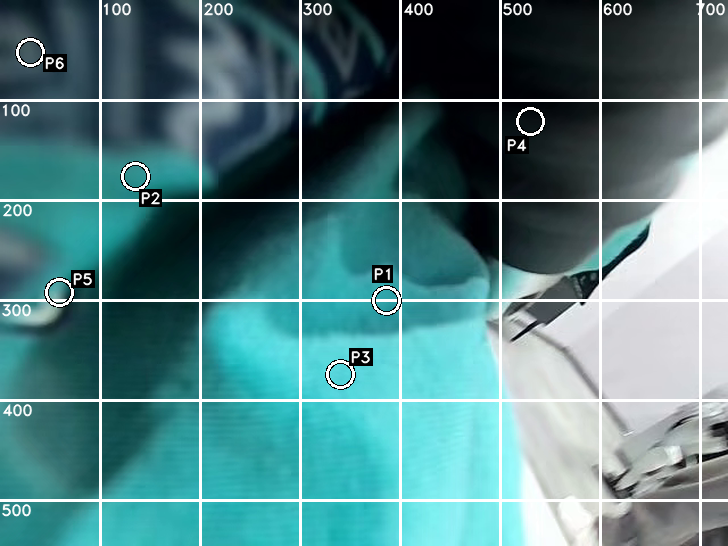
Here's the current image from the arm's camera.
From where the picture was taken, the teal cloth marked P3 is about 0.065 meters away.
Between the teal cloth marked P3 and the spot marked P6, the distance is 0.083 meters.
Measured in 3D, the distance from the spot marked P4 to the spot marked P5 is 0.110 meters.
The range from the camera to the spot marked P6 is 0.062 meters.
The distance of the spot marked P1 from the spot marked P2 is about 0.061 meters.
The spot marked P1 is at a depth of 0.074 meters.
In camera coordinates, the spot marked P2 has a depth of 0.075 meters.
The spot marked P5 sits 0.075 meters from the camera.
